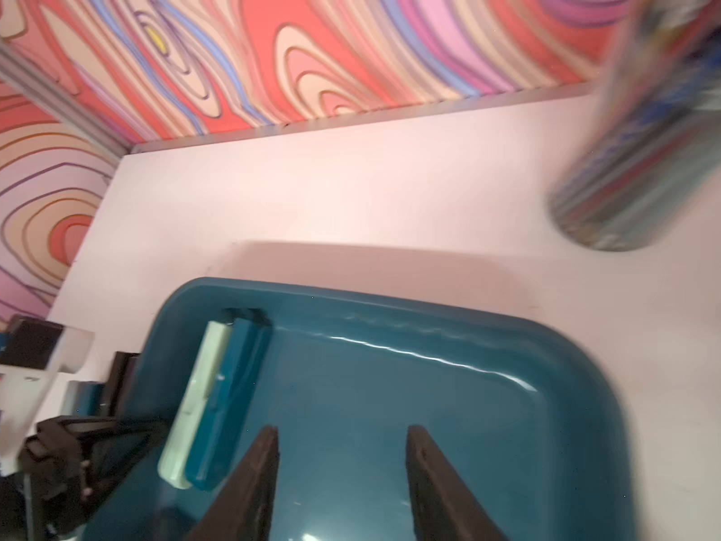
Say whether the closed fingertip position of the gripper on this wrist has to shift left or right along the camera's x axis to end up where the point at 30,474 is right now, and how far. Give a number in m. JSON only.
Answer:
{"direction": "left", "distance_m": 0.206}

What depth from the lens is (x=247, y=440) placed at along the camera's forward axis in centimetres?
27.9

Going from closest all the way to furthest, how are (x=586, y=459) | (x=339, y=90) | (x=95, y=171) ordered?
(x=586, y=459) < (x=339, y=90) < (x=95, y=171)

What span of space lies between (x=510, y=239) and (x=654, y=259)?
0.098m

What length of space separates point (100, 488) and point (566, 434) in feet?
1.123

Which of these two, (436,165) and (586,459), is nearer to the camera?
(586,459)

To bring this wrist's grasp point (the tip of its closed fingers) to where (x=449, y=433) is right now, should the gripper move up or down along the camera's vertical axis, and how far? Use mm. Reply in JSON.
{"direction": "down", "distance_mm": 67}

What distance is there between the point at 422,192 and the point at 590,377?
0.210 m

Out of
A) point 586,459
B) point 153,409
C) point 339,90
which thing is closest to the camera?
point 586,459

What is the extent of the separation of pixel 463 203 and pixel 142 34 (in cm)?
44.9

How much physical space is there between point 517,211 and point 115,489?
0.407 meters

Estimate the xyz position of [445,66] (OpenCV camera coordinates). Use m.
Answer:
(0.091, -0.207, 0.337)

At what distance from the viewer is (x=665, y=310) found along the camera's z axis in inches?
9.07

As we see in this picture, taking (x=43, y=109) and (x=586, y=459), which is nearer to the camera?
(x=586, y=459)

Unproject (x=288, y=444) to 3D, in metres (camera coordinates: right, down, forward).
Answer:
(-0.065, 0.145, 0.267)

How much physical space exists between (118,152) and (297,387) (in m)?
0.584

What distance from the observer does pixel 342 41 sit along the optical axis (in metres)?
0.336

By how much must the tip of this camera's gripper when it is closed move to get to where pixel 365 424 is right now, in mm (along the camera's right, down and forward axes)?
(8, 70, 161)

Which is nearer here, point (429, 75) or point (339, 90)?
point (429, 75)

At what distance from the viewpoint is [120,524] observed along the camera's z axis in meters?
0.249

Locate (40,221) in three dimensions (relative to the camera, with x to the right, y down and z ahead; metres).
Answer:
(-0.538, -0.077, 0.475)

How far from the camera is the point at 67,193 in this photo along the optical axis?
505 mm

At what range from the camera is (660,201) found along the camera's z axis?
0.662 feet

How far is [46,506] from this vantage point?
19.2 centimetres

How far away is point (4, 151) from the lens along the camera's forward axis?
17.15 inches

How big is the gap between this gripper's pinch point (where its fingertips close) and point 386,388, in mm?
174

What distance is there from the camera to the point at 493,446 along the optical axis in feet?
0.747
